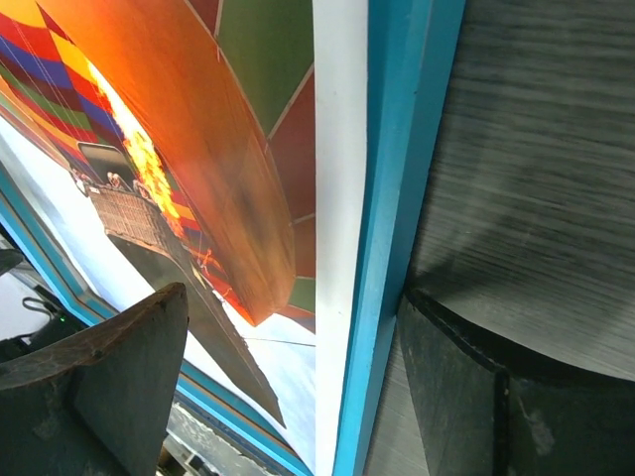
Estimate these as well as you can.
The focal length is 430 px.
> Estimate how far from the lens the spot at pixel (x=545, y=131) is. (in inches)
3.5 inches
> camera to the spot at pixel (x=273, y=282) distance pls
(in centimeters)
18.2 centimeters
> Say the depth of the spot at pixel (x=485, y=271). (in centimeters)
12.1 centimeters
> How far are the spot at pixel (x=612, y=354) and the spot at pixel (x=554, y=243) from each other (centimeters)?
3.9 centimeters
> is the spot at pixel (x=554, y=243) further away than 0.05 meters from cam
Yes
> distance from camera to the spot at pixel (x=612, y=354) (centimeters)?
11.6 centimeters
